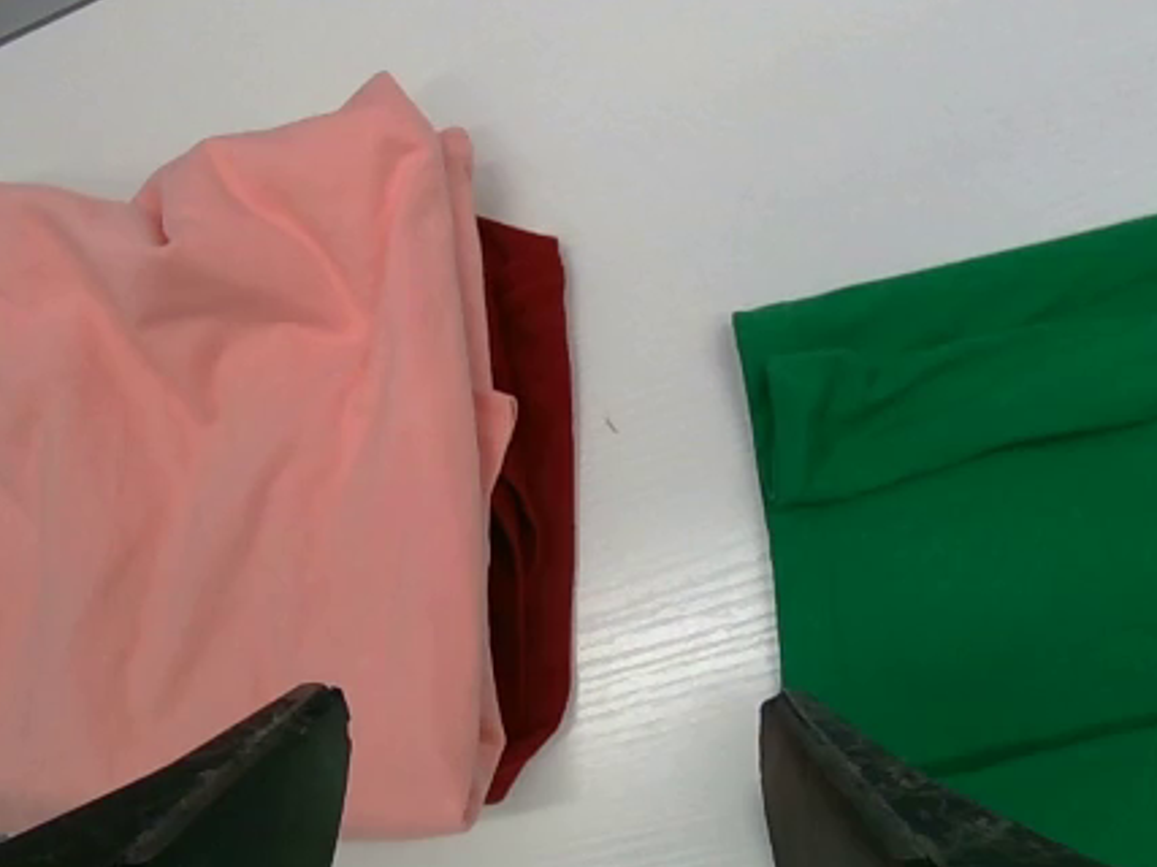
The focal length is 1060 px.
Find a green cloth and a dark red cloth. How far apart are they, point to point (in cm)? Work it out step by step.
Green cloth: pixel (1106, 489), depth ≈ 33.6 cm
Dark red cloth: pixel (521, 261), depth ≈ 37.4 cm
Difference across the image ≈ 20.6 cm
Depth difference = 37.4 - 33.6 = 3.8 cm
Straight-line distance = √(difference across the image² + depth difference²) = √(20.6² + 3.8²) = 20.9 cm
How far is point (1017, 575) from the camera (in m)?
0.340
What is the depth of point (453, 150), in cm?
35.1
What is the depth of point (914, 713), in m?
0.345
